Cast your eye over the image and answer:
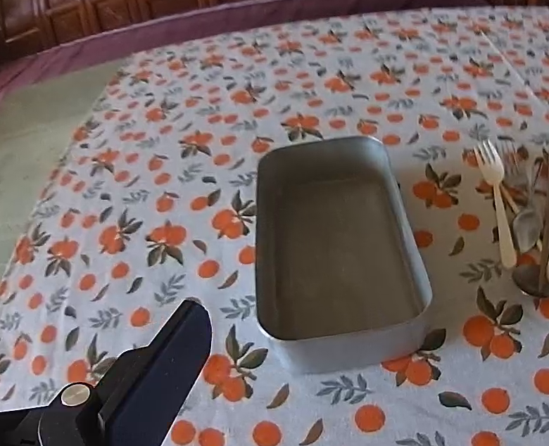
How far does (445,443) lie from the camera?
0.251m

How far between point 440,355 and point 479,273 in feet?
0.282

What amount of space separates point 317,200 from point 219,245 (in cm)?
10.7

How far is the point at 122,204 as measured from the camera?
1.642ft

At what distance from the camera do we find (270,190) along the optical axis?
0.430 meters

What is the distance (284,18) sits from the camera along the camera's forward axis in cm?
112.0

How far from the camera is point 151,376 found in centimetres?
9.4

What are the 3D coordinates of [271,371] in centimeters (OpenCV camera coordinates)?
(-0.7, 11.4, 32.2)

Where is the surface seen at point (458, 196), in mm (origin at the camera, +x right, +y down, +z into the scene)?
(180, -25, 399)

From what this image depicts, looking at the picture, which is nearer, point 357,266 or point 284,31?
point 357,266

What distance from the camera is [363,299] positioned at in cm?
34.5

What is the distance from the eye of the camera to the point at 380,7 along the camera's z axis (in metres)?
1.068

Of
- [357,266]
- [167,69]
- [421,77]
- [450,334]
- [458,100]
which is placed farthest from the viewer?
[167,69]

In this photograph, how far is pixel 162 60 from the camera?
0.779 metres

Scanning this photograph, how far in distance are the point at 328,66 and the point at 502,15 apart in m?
0.398

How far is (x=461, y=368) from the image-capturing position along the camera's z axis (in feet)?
0.932

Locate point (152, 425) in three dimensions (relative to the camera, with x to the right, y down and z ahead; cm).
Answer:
(-3.1, 4.7, 9.1)

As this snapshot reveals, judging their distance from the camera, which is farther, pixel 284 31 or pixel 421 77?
pixel 284 31

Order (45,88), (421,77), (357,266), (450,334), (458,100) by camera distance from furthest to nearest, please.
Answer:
1. (45,88)
2. (421,77)
3. (458,100)
4. (357,266)
5. (450,334)

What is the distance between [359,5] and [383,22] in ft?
1.458

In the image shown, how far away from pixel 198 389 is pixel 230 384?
27 millimetres

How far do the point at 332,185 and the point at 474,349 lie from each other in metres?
0.222

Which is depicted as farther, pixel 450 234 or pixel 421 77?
pixel 421 77
